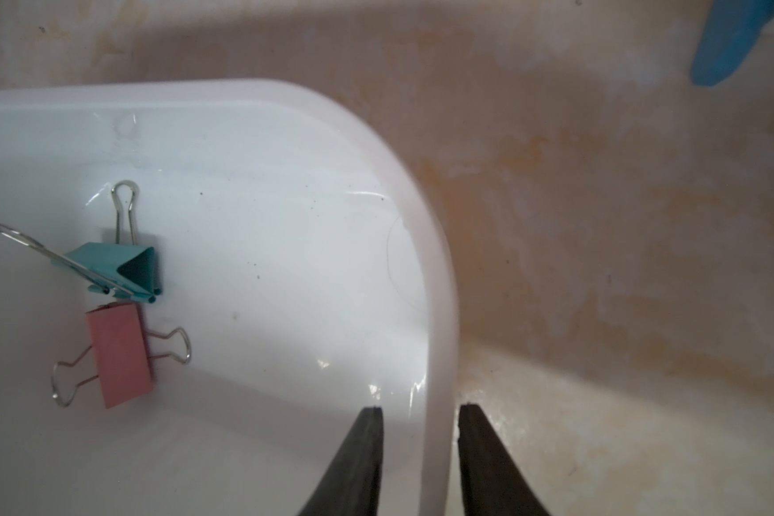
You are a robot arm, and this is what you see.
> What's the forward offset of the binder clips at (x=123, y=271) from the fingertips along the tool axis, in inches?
Something like 3.1 in.
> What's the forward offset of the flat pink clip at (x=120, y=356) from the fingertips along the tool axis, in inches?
Something like 2.6 in.
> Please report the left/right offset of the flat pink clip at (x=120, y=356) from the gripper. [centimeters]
Just about 17.1 cm to the left.
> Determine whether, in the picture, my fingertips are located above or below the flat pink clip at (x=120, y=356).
The fingertips appear below the flat pink clip at (x=120, y=356) in the picture.
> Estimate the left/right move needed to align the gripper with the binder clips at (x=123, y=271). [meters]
0.159 m to the left, more or less.
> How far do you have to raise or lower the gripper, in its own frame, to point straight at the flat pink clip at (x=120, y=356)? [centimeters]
It's 3.4 cm down in the gripper's frame.
